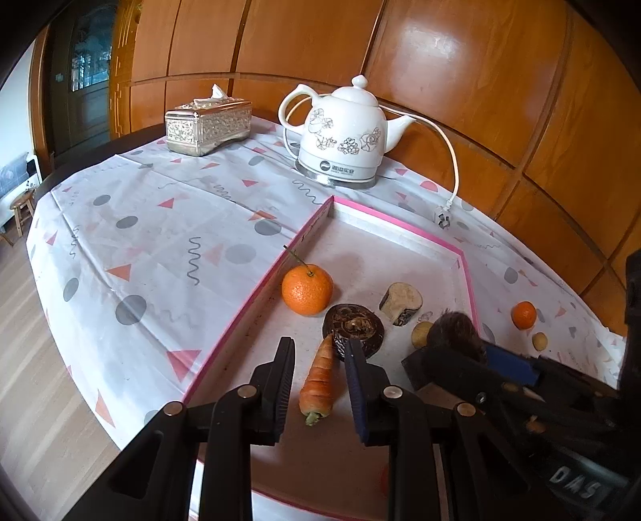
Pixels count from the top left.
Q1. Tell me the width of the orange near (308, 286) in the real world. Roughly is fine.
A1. ~4 cm

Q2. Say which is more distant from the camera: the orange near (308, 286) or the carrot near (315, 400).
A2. the orange

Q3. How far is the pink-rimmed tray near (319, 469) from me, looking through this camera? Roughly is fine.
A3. ~12 cm

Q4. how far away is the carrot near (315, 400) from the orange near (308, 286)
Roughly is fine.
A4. ~8 cm

